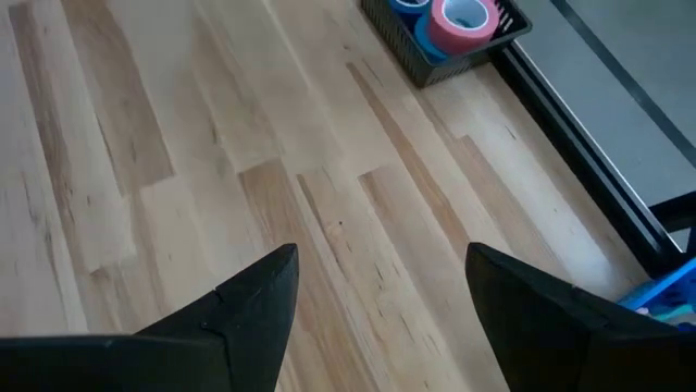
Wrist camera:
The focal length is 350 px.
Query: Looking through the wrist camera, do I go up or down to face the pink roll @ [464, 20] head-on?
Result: up
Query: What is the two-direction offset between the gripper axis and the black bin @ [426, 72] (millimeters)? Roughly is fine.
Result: right 53 mm, up 49 mm
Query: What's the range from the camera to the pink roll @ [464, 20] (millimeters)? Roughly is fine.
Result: 318 mm
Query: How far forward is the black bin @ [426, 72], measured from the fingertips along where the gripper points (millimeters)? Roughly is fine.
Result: 232 mm
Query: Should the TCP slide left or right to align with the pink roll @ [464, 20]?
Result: right
